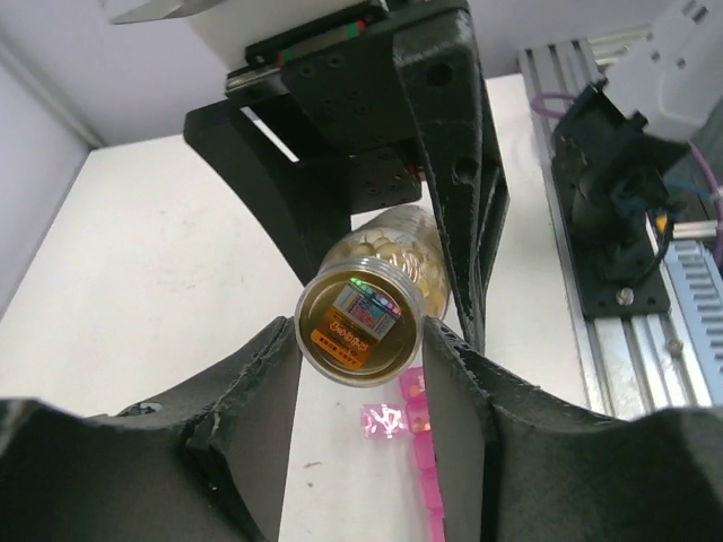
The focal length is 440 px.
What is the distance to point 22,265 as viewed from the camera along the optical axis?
637mm

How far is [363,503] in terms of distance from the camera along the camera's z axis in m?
0.361

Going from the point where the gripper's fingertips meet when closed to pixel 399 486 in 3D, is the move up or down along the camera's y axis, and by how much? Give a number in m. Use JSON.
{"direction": "down", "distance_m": 0.154}

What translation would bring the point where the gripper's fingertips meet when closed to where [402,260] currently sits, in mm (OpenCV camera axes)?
(14, -23, 2)

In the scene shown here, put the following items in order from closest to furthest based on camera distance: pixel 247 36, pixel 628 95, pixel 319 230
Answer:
1. pixel 247 36
2. pixel 319 230
3. pixel 628 95

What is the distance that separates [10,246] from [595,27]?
0.862 metres

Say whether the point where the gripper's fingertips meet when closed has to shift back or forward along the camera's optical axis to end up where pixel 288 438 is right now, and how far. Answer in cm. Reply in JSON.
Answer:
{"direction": "back", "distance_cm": 2.3}

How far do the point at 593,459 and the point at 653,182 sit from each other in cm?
34.9

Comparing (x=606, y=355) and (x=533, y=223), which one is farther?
(x=533, y=223)

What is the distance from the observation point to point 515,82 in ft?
1.872

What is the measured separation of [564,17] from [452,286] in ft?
1.860

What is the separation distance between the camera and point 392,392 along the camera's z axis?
403 millimetres

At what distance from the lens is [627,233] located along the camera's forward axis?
1.279ft

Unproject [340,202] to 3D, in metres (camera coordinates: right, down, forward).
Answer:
(-0.010, -0.035, 0.212)

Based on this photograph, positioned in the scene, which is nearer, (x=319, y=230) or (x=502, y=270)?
(x=319, y=230)

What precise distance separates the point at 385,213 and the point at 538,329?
266mm

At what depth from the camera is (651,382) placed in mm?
354

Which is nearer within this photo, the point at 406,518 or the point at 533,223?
the point at 406,518

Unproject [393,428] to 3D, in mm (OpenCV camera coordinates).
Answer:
(28, 133, 385)

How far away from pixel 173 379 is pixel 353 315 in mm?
401

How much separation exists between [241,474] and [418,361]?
0.333 meters

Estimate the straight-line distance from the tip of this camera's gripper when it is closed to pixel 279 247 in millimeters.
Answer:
54

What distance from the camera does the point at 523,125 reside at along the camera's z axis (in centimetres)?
52.8

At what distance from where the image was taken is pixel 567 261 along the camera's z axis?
42.5 centimetres

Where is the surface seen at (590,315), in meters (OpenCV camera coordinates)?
(0.201, 0.035, 0.388)

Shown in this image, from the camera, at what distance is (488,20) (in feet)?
1.875

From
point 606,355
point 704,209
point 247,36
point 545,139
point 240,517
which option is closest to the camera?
point 240,517
